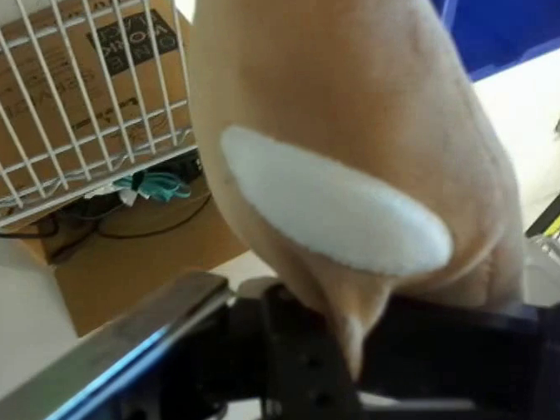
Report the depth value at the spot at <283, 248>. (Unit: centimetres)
12.1 centimetres.
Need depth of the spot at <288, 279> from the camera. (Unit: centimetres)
12.2 centimetres.
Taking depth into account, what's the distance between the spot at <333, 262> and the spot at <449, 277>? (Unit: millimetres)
22 millimetres.
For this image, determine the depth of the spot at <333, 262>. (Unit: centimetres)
11.9 centimetres.
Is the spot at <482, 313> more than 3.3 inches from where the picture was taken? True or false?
True.
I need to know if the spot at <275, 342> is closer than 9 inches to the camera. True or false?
True.
